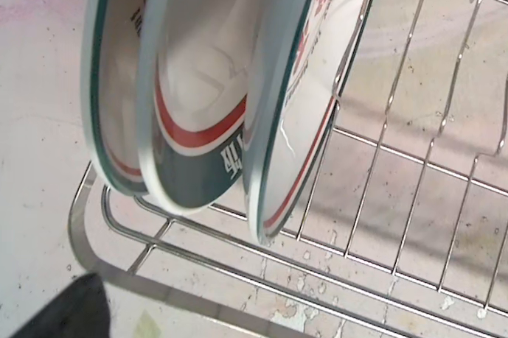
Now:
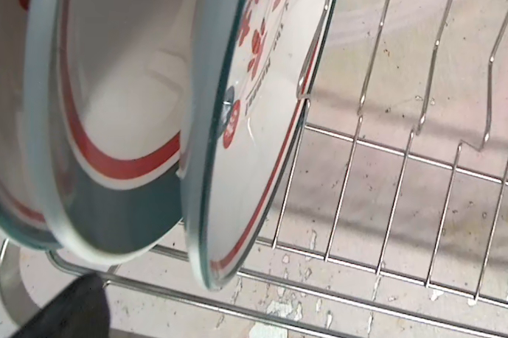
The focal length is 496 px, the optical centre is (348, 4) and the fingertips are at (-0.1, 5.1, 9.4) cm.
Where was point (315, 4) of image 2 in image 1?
[349, 17]
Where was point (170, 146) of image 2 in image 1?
[219, 127]
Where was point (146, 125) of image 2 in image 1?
[199, 107]
